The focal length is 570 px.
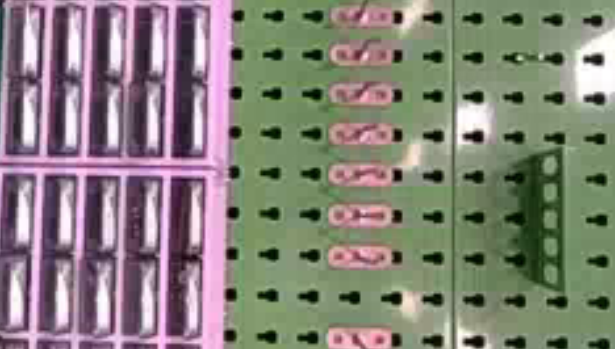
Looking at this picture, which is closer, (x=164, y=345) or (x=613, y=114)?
(x=164, y=345)

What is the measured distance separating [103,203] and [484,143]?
0.45 m

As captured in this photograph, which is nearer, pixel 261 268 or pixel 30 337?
pixel 30 337

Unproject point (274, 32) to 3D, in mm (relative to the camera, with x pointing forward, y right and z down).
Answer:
(709, -43, -178)

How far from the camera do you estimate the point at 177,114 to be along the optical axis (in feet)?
1.81

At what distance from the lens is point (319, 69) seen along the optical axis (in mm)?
709

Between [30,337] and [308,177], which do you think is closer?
[30,337]

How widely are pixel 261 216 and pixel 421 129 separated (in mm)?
224

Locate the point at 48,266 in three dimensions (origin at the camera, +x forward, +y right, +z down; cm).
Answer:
(53.0, -25.1, 8.9)

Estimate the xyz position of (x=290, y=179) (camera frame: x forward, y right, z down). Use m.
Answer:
(0.699, -0.023, 0.006)

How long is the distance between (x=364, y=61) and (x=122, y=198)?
34.6 centimetres

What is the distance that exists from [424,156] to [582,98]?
0.21m

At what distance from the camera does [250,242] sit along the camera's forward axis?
0.69 m

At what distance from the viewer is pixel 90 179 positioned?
537 millimetres

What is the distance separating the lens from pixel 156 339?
20.85 inches

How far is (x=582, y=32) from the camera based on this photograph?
72.9 cm

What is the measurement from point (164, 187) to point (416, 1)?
0.40 metres

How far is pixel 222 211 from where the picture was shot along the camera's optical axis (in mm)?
656

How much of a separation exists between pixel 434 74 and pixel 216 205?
319 mm

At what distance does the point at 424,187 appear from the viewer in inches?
27.80

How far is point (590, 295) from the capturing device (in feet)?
2.32
